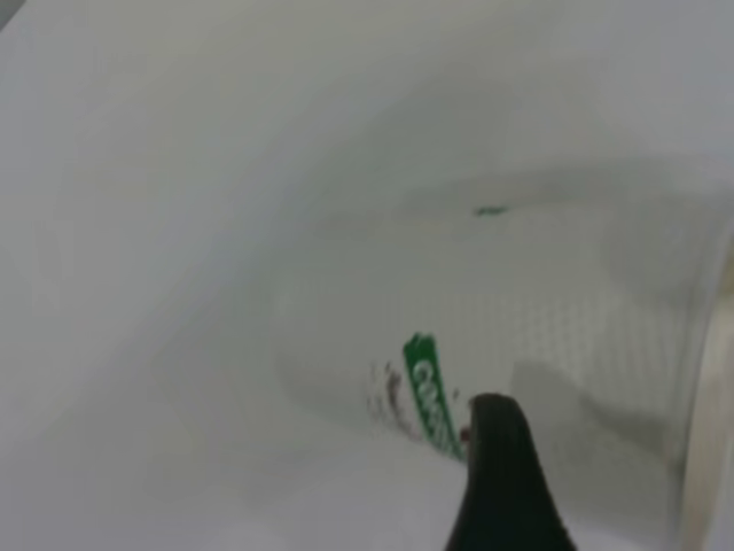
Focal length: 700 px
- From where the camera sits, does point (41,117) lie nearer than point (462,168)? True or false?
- false
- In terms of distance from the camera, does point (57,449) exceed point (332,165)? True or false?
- true
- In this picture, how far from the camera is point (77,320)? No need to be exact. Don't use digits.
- thirty-four centimetres
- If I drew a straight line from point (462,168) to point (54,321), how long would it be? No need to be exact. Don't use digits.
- twenty-two centimetres
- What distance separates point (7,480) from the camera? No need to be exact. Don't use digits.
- thirty-six centimetres
